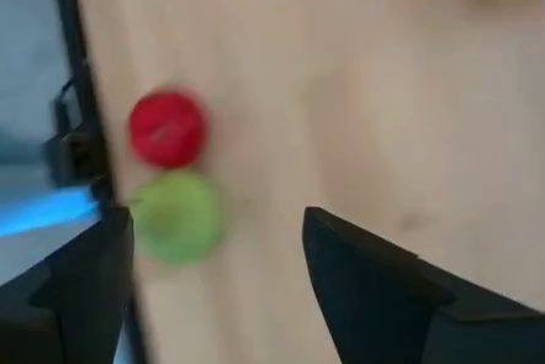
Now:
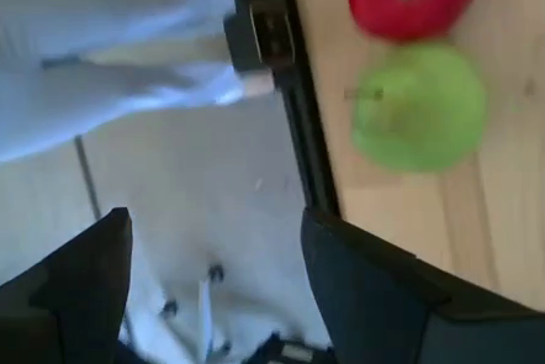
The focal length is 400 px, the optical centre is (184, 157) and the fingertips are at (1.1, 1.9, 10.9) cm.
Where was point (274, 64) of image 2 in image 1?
[84, 181]
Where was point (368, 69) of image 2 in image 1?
[148, 185]
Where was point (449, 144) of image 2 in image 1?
[197, 239]
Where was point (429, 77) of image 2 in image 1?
[187, 193]
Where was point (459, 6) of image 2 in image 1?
[196, 148]
